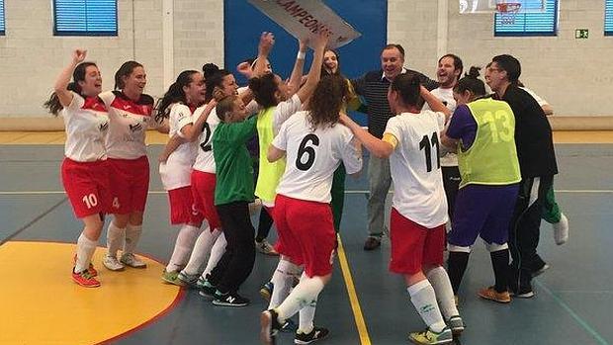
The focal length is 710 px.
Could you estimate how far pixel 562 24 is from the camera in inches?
642

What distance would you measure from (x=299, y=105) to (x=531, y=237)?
7.03 ft

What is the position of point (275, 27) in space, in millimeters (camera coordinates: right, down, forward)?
(-717, -3345, 16297)

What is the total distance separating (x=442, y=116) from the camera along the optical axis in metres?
5.15

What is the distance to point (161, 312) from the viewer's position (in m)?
5.09

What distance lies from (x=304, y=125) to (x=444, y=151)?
1698 millimetres

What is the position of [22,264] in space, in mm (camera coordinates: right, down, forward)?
(-2509, 812, 6250)

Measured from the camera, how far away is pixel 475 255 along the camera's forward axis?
6727mm

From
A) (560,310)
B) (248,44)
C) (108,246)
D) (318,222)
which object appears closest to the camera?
(318,222)

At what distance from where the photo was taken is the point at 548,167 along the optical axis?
532 centimetres

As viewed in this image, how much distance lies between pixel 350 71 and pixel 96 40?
593 centimetres

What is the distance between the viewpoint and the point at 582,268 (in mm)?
6199

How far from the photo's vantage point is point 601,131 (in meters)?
16.0

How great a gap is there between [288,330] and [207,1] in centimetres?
1265

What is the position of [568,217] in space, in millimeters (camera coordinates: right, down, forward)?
(3009, 523, 8148)

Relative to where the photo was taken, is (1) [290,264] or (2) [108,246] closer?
(1) [290,264]

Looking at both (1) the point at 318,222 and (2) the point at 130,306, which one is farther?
(2) the point at 130,306

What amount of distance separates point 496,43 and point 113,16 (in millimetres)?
8930

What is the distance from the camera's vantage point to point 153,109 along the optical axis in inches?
242

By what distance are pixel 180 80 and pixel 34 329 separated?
2.32 m

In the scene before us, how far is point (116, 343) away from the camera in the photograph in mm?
4523

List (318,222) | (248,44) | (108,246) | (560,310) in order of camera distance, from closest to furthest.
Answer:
(318,222) → (560,310) → (108,246) → (248,44)

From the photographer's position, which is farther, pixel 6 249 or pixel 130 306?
pixel 6 249
